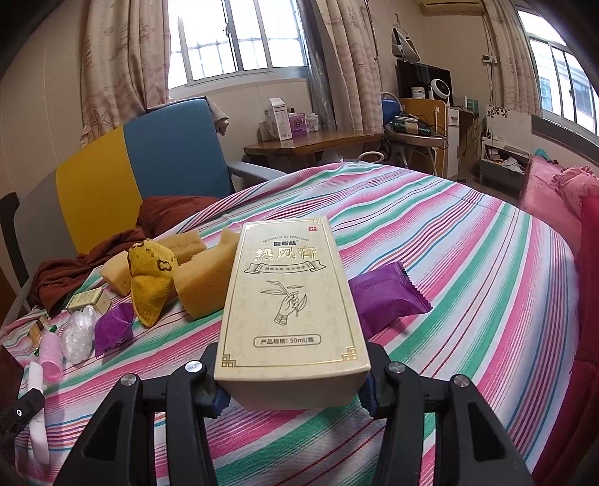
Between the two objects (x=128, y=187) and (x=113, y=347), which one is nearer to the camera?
(x=113, y=347)

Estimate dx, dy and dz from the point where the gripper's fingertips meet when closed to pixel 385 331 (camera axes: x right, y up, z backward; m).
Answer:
(0.063, -0.013, -0.019)

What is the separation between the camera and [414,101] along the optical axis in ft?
4.50

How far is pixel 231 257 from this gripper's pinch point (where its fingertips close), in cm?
8.6

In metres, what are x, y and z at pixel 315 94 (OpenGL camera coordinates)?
(0.133, 1.046, -1.162)

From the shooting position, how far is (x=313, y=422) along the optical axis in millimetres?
105

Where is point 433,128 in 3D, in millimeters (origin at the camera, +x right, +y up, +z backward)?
(965, 921, -1188)

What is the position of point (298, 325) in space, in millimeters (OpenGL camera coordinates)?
(1, -23, -80)

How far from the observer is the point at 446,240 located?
0.727 feet

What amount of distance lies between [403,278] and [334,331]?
0.10 metres

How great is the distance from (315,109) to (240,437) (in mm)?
1572

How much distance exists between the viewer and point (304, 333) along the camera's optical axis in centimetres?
7.7

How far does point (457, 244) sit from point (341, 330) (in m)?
0.22

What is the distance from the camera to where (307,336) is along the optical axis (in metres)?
0.08

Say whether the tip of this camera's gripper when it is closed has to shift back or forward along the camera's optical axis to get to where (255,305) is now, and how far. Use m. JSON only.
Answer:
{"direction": "back", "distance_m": 0.042}

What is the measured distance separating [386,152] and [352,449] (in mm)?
1640

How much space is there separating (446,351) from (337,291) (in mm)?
103

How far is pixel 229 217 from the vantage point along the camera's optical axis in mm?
373

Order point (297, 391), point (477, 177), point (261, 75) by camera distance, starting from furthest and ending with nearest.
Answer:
point (477, 177) → point (261, 75) → point (297, 391)

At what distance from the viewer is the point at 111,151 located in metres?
0.62

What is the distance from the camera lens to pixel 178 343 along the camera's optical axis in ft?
0.57

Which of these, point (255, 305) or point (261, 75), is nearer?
point (255, 305)

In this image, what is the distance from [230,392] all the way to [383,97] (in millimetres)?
1929

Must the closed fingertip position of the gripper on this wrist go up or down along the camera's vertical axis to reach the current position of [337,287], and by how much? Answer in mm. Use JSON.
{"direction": "up", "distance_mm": 26}

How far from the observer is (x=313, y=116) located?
115.4cm

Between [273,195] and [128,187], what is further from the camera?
[128,187]

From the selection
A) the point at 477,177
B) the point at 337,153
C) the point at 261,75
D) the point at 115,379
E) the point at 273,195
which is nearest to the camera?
the point at 115,379
